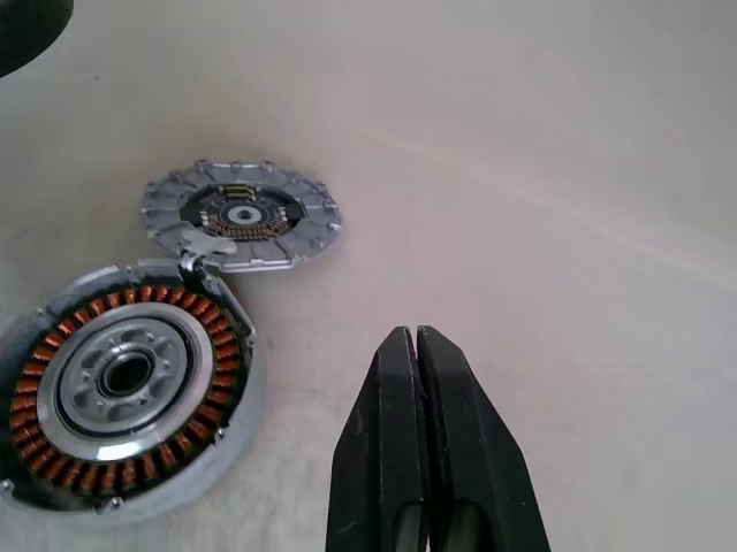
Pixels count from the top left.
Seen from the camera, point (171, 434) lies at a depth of 5.7 in.
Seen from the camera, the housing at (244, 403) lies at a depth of 5.8 in.
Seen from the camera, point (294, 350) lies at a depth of 7.3 in.
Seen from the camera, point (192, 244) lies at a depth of 7.1 in.
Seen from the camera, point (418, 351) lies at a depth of 3.6 in.
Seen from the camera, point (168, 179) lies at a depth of 8.5 in.
